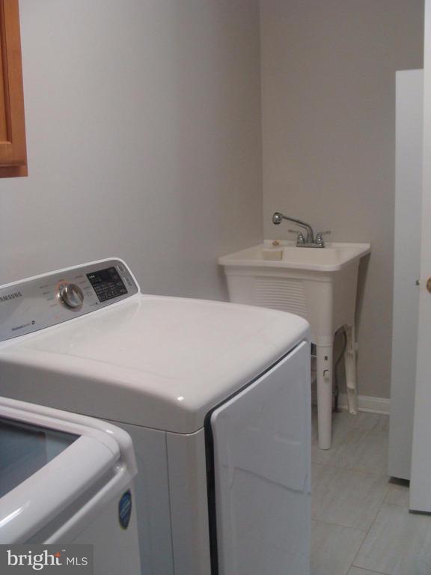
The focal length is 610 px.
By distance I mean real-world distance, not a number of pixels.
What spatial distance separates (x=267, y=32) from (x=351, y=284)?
1395 millimetres

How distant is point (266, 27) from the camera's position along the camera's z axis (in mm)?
3217

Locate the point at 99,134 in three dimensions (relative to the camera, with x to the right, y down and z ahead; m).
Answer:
(-0.39, -0.51, 2.03)

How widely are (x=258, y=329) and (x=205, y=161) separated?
4.56ft

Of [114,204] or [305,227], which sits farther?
[305,227]

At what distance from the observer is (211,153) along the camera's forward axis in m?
2.77

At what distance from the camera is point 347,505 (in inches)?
95.7

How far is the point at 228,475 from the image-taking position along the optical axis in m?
1.21

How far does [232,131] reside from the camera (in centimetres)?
296

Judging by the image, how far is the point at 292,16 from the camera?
3148mm

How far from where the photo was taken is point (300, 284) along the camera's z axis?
110 inches

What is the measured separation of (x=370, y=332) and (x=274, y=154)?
108cm

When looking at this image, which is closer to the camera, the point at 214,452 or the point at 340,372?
the point at 214,452

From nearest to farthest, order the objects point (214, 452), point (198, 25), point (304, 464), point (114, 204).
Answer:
point (214, 452) → point (304, 464) → point (114, 204) → point (198, 25)

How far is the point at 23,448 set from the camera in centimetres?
98

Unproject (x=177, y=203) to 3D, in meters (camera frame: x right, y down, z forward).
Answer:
(-0.16, -0.35, 2.52)

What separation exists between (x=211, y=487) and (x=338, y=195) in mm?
2300

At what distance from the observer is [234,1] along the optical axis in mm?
2928

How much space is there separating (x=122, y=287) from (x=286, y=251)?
1508 millimetres

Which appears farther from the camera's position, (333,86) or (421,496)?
(333,86)

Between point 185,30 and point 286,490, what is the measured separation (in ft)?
6.17

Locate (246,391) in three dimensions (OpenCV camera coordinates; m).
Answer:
(0.06, 0.21, 1.26)

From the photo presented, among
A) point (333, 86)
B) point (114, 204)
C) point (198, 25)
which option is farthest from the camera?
point (333, 86)
